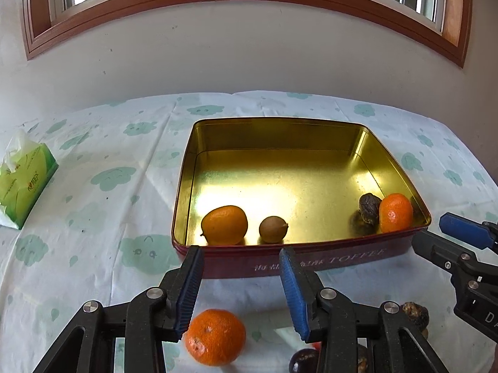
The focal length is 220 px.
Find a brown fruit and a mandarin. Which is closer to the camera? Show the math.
Brown fruit: pixel (273, 228), depth ≈ 18.5 cm
Mandarin: pixel (214, 338), depth ≈ 11.4 cm
Comparison: 11.4 < 18.5
Answer: mandarin
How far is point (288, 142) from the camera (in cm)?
28.8
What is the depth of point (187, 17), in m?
0.406
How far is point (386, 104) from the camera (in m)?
0.556
